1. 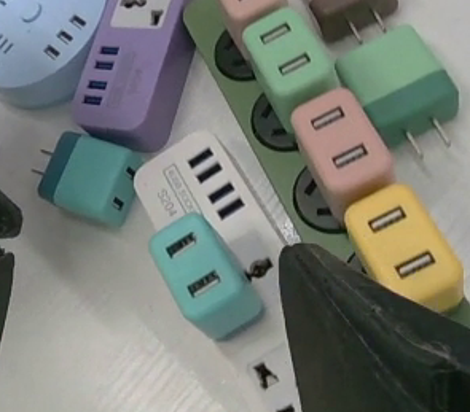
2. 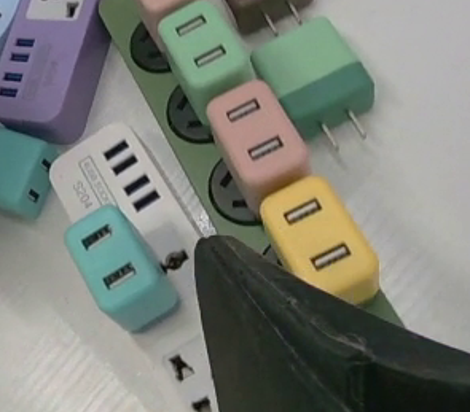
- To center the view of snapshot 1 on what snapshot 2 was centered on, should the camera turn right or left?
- Right.
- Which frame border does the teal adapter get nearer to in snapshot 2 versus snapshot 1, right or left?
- Left.
